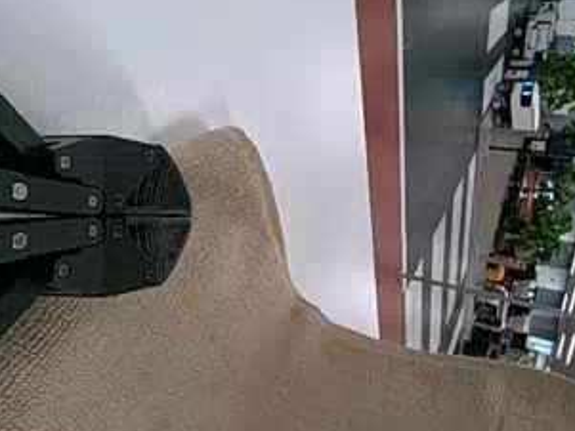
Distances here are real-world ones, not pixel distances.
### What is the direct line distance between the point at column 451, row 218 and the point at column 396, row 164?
97.5 inches

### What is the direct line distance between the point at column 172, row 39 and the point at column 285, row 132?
4.4 inches

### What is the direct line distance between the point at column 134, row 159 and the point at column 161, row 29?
3.1 inches

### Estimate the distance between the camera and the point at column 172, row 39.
8.7 inches

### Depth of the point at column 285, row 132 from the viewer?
12.3 inches

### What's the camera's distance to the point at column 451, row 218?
196.2 inches

